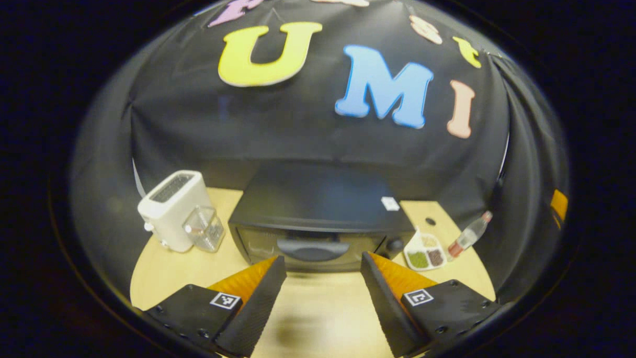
Q: So how far away from us is the spot at pixel (257, 185) in this picture (centimeters)?
A: 35.2 centimetres
Q: Of the spot at pixel (263, 99) and the spot at pixel (422, 167), which one is farther from the camera?
A: The spot at pixel (422, 167)
Q: the spot at pixel (222, 276) vs the spot at pixel (250, 159), which is further away
A: The spot at pixel (250, 159)
Q: Tell me the distance from the viewpoint to the spot at pixel (296, 110). Answer in centimeters.
A: 50.8 centimetres
Q: How far are the spot at pixel (263, 99) and the spot at pixel (222, 276) from each other (centimeters)?
A: 59.2 centimetres
Q: What distance separates the spot at pixel (239, 299) from the camera (centimeters)?
A: 6.5 centimetres
